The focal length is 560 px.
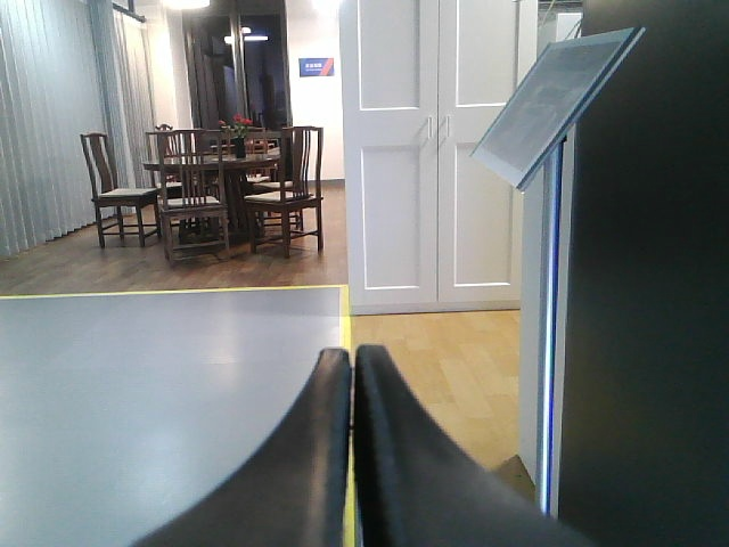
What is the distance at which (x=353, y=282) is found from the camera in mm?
2731

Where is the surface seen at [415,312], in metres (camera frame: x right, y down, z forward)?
(0.331, 0.306, 2.772)

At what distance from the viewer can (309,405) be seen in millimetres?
94

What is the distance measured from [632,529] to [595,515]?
0.512ft

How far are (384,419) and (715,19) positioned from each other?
770 mm

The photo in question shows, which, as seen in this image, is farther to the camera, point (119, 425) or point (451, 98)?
point (451, 98)

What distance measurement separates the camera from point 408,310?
275.5 centimetres

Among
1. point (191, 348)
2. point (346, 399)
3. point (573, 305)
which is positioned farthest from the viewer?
point (191, 348)

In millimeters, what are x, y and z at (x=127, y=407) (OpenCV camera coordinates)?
(-767, 543, 1970)

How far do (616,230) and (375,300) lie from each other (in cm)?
184.9

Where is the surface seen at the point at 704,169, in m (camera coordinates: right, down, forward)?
(0.435, -0.100, 0.690)

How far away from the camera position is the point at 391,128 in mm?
2563

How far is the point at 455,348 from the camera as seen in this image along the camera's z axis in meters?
2.366

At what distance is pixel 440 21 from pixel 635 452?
2.040 meters

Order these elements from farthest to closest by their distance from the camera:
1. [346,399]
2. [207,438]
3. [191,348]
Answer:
[191,348] → [207,438] → [346,399]

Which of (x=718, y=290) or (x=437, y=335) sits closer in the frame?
(x=718, y=290)

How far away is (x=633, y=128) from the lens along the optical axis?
868mm

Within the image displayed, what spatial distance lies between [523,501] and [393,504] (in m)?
0.015

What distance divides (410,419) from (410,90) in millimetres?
2561

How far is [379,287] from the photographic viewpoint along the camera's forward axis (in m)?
2.722

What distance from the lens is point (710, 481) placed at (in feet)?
2.321

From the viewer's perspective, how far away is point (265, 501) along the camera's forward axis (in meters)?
0.066

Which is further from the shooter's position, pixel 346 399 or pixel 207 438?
pixel 207 438
